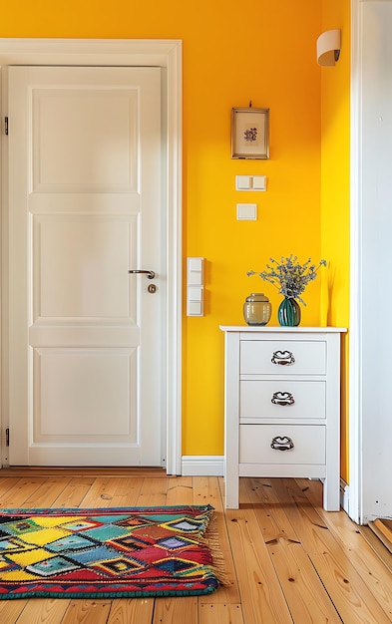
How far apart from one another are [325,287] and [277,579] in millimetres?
1446

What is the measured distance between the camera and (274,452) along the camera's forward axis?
95.2 inches

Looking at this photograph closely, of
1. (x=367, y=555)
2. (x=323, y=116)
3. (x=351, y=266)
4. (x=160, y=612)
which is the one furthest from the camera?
(x=323, y=116)

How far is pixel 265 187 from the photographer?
2.86 meters

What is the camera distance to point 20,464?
2.97m

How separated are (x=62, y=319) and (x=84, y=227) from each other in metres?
0.49

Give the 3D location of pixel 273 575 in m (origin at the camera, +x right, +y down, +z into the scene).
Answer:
(0.24, 0.82, 1.79)

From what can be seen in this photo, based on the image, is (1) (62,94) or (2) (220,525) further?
(1) (62,94)

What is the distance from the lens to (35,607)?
1.60 meters

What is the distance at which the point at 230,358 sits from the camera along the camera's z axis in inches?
95.2

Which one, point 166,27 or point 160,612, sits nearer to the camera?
point 160,612

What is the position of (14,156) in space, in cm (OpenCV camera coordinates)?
(-94, -80, 295)

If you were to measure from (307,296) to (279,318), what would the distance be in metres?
0.36

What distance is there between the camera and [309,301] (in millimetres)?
2902

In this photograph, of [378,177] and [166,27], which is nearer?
[378,177]

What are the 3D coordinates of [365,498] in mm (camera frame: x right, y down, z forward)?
(657, 725, 2221)

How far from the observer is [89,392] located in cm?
296

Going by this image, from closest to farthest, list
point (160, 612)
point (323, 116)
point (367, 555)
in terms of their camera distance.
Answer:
point (160, 612) → point (367, 555) → point (323, 116)

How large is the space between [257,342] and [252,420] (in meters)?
0.33

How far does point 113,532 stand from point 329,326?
4.40ft

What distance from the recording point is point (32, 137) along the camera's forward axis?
295cm

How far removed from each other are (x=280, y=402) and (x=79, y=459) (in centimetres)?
117

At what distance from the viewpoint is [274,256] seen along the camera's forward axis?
2.88m
